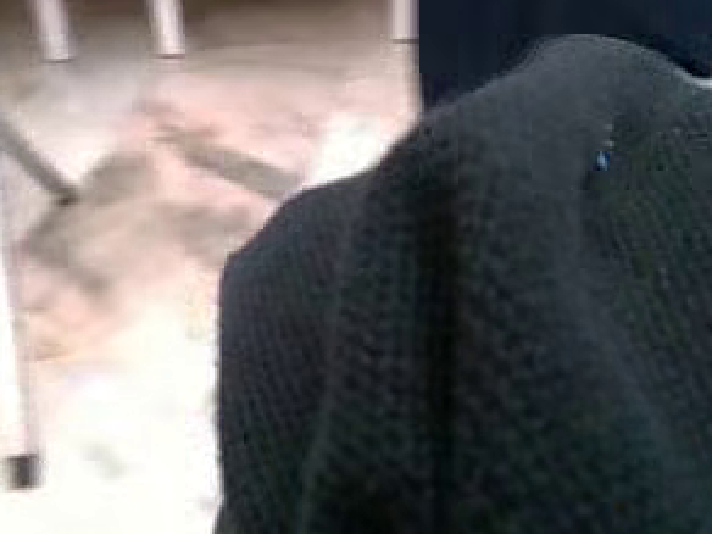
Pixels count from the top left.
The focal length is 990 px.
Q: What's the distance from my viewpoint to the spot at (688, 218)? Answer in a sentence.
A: I'd estimate 3.0 in.
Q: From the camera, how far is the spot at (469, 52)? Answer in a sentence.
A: The depth is 38.6 in.
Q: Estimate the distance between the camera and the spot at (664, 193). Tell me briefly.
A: Around 3.1 in.
